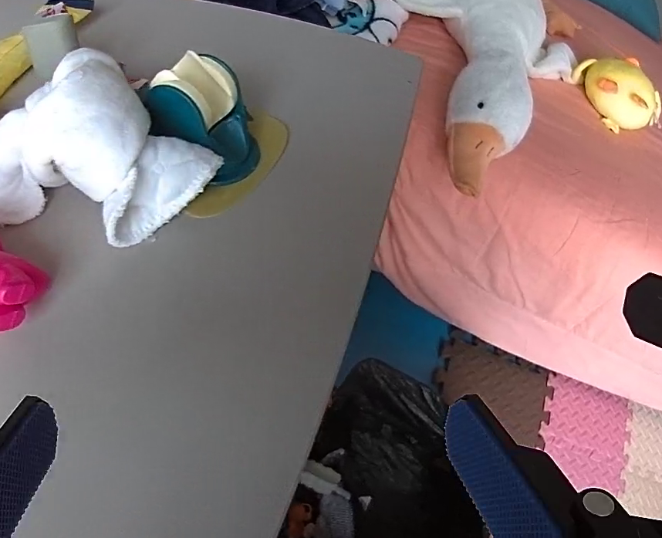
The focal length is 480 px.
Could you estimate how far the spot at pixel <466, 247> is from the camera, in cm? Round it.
83

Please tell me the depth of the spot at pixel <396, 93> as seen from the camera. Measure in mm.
292

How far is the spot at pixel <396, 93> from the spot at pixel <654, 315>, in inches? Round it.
9

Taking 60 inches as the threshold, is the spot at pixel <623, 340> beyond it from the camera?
no

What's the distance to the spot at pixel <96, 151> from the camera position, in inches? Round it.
7

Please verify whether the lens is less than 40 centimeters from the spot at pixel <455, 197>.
no

